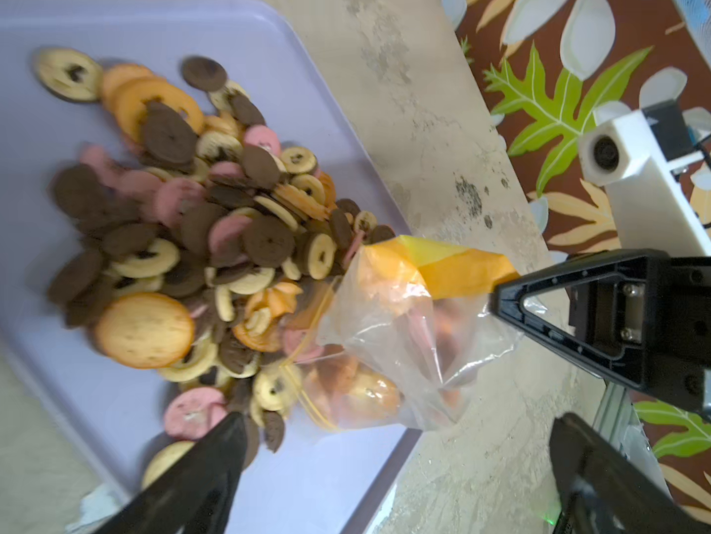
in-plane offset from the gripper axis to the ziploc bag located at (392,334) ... left: 0.2 in and down: 0.8 in
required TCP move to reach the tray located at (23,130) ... left: 8.3 in, up: 2.3 in and forward: 5.1 in
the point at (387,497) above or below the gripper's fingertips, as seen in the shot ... below
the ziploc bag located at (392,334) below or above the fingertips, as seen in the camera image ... above
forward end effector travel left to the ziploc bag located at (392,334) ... 2.5 in
